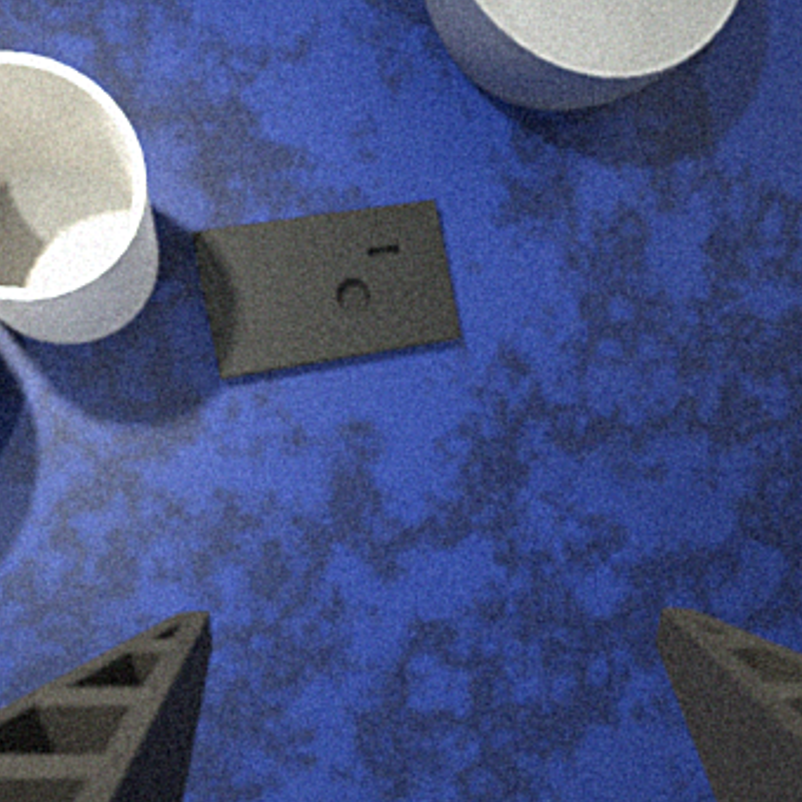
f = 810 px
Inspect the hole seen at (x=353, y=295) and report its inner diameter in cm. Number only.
1.8
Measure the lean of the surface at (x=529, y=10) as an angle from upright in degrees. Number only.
90
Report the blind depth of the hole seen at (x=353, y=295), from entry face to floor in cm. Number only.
0.8
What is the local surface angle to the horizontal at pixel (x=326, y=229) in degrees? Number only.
0
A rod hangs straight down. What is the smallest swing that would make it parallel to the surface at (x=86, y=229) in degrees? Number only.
90
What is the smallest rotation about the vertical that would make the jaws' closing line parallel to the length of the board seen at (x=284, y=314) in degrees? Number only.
11
